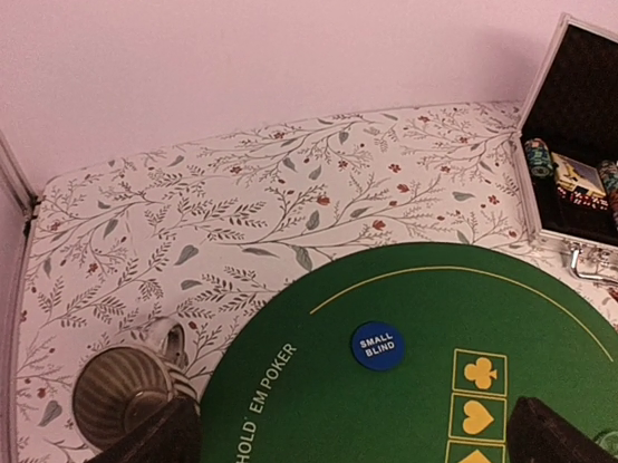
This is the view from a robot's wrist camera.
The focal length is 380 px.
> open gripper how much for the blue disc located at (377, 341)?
4.9 cm
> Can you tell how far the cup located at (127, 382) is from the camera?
25.9 cm
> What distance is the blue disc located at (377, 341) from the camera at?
34.2 cm
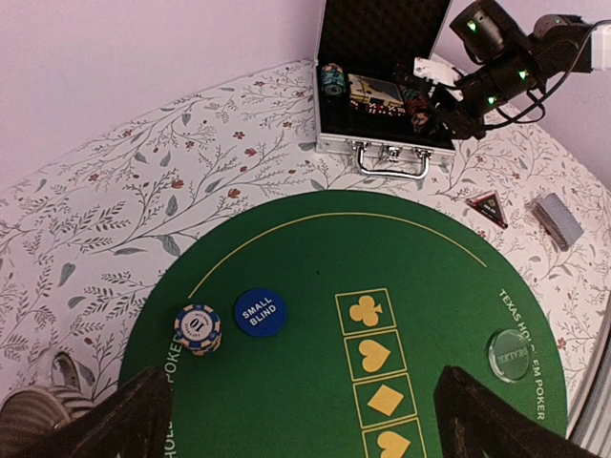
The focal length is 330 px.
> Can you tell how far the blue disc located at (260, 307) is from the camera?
29.7 cm
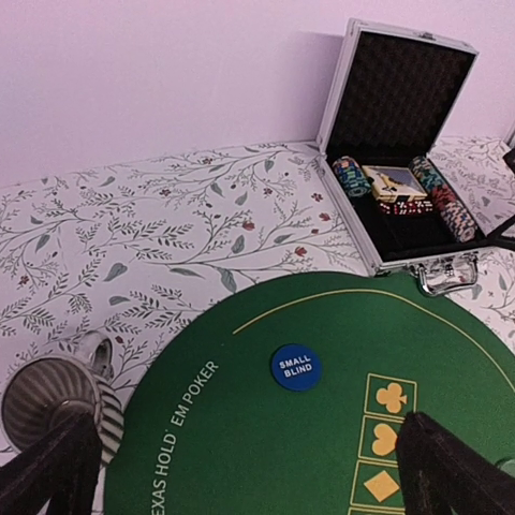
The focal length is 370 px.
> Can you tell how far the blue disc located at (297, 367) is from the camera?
34.0 cm
